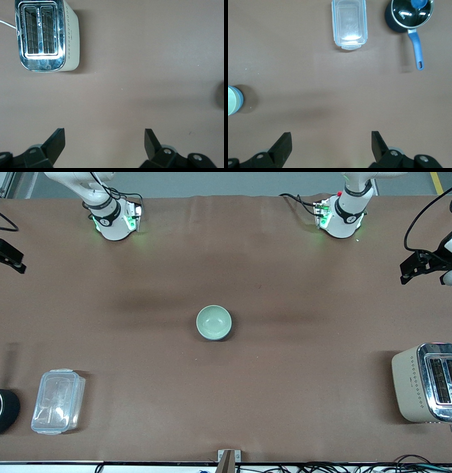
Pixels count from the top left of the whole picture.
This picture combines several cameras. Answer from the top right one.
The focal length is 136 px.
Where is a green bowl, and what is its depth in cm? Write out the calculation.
Pixel: (231, 100)
Edge pixels: (235, 87), (235, 112)
Size in the image = 112 − 87 = 25 px
True size ≈ 10.6 cm
Distance = focal length × true size ÷ size in the image = 136 × 10.6 ÷ 25 = 57.7 cm
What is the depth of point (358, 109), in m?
0.657
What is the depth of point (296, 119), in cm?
65.2
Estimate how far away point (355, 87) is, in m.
0.644
